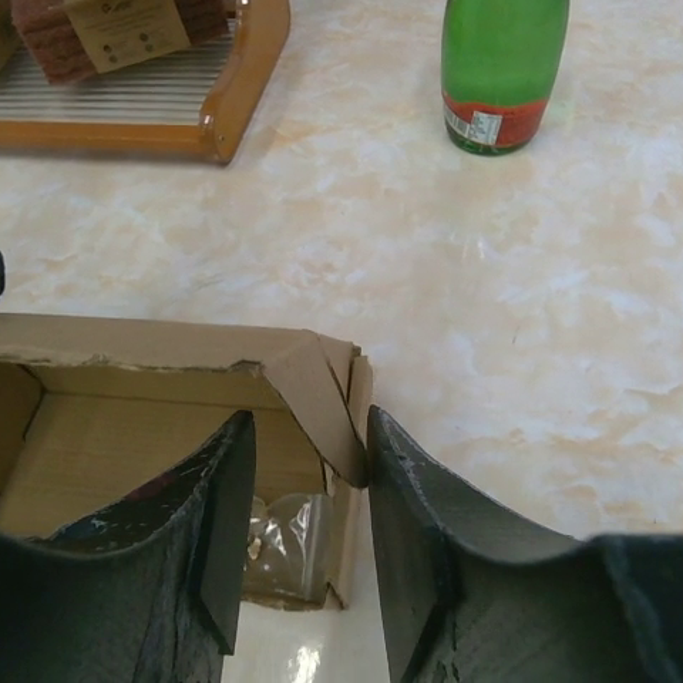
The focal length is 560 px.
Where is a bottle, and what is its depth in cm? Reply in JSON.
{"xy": [501, 43], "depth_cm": 29.7}
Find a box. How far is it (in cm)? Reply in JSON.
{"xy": [49, 413], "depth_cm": 29.2}
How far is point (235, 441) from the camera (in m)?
0.12
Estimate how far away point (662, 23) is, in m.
0.41
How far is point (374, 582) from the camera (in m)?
0.23
